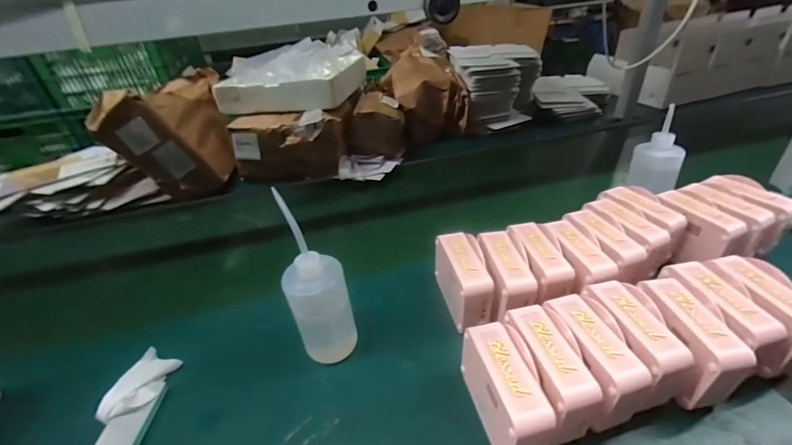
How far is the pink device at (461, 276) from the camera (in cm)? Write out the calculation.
Edges: (445, 234), (482, 324)
Real size ≈ 14.6 cm
Size in the image = √((482 − 445)² + (324 − 234)²) = 97 px
Focal length ≈ 360 px
Depth = focal length × real size ÷ size in the image = 360 × 14.6 ÷ 97 = 54.2 cm
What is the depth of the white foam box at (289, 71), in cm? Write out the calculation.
Edges: (212, 92), (365, 65)
Real size ≈ 45.0 cm
Size in the image = √((365 − 212)² + (92 − 65)²) = 155 px
Depth = focal length × real size ÷ size in the image = 360 × 45.0 ÷ 155 = 104.5 cm
